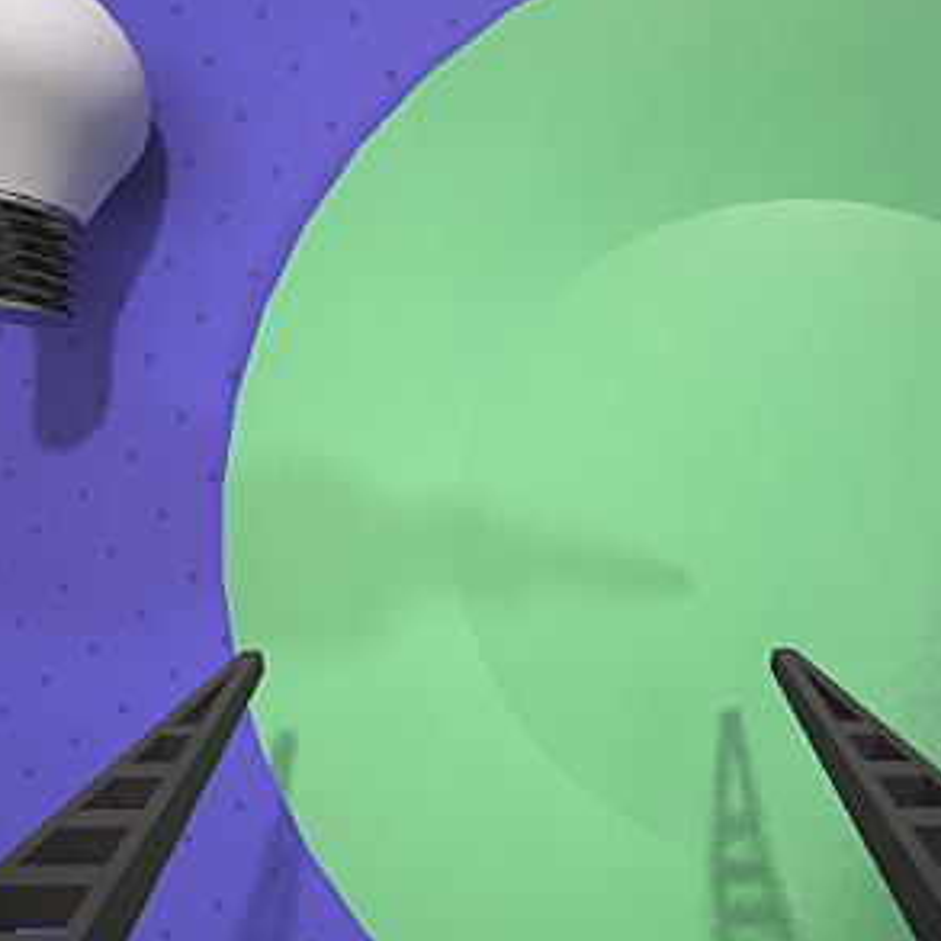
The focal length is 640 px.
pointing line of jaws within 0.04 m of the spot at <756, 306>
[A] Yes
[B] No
B

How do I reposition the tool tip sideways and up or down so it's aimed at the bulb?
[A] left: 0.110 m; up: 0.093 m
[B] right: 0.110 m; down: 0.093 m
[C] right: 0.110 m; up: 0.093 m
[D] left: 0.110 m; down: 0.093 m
A

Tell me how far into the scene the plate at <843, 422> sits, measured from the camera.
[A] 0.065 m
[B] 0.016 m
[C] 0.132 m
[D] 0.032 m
C

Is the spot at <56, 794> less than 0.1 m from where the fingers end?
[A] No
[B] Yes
A

